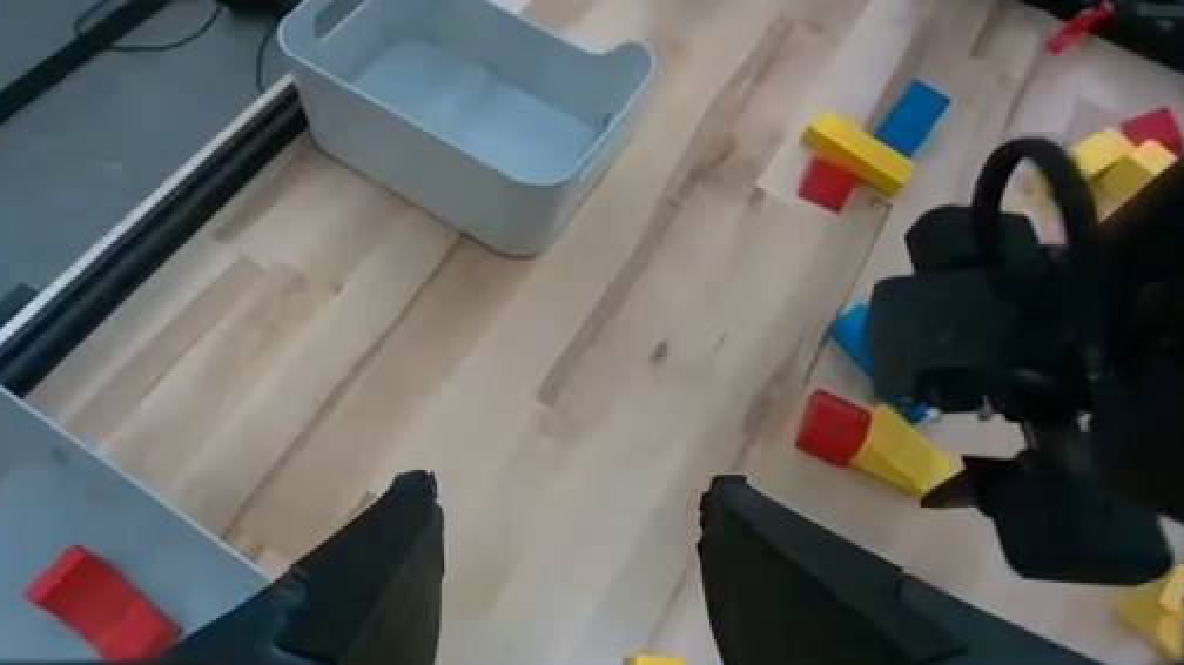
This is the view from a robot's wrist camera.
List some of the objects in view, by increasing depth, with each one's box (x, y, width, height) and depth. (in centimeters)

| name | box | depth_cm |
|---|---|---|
| red block | [26, 545, 155, 118] | 34.5 |
| red block | [796, 390, 76, 75] | 42.3 |
| red block | [799, 157, 58, 54] | 52.1 |
| yellow block | [803, 113, 111, 82] | 52.4 |
| yellow block | [1071, 129, 64, 52] | 54.2 |
| blue block | [876, 78, 73, 79] | 55.0 |

